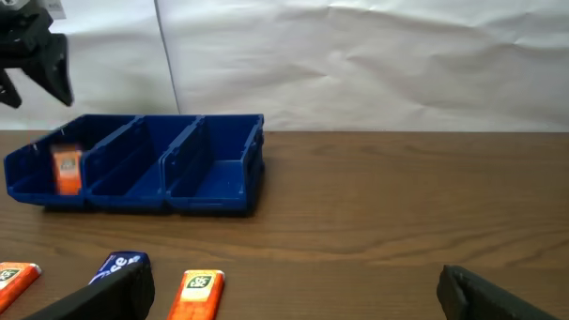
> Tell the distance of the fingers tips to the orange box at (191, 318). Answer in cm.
19.7 cm
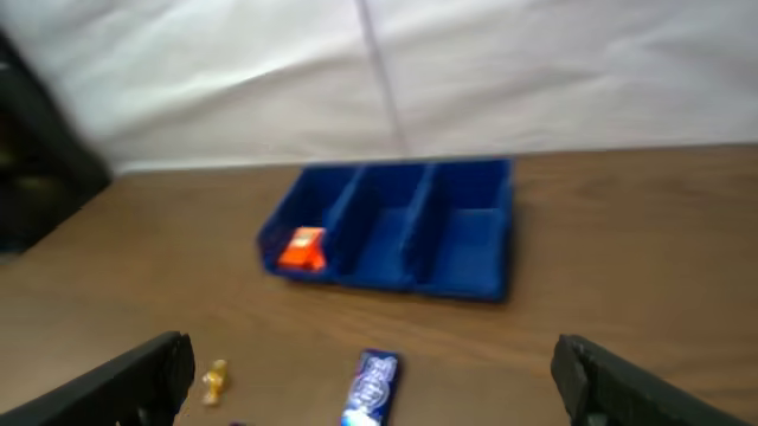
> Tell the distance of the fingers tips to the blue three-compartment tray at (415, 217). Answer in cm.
33.6 cm
